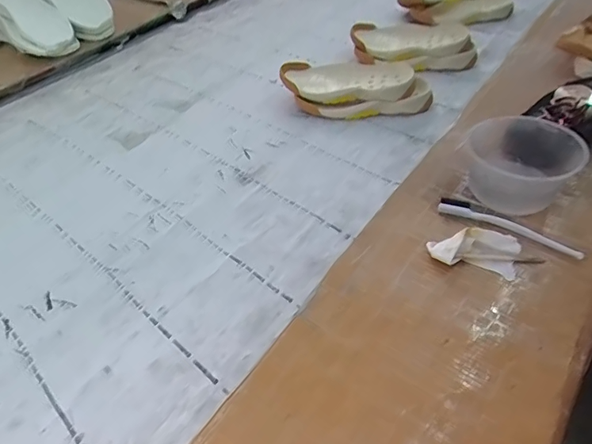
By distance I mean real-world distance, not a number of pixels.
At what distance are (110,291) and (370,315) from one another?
332 millimetres

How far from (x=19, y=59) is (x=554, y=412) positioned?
1.236 metres

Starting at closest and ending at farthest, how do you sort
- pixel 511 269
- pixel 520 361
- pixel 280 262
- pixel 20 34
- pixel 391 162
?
pixel 520 361 < pixel 511 269 < pixel 280 262 < pixel 391 162 < pixel 20 34

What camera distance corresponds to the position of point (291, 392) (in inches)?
16.62

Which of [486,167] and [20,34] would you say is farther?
[20,34]

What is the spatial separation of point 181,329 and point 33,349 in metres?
0.173

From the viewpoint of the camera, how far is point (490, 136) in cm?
63.6

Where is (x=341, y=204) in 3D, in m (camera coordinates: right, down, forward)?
(0.067, -0.026, 0.645)

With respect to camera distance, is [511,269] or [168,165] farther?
[168,165]

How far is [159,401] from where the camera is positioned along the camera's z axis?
0.459 meters

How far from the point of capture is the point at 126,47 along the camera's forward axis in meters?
1.102

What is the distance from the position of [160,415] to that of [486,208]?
46.8cm

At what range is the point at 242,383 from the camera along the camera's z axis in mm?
432

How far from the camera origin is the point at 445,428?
1.284 feet

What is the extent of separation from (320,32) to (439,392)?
966 millimetres

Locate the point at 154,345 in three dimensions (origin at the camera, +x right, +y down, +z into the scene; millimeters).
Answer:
(-162, 142, 508)

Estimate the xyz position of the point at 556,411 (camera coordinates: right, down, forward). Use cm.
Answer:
(23.7, 17.3, 40.2)

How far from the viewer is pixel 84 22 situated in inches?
41.70

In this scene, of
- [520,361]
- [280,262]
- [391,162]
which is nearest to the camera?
[520,361]

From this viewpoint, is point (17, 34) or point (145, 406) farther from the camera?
point (17, 34)

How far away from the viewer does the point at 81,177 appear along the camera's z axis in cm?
73.9

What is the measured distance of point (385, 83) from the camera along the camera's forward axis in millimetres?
831

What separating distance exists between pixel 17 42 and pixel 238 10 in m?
0.574
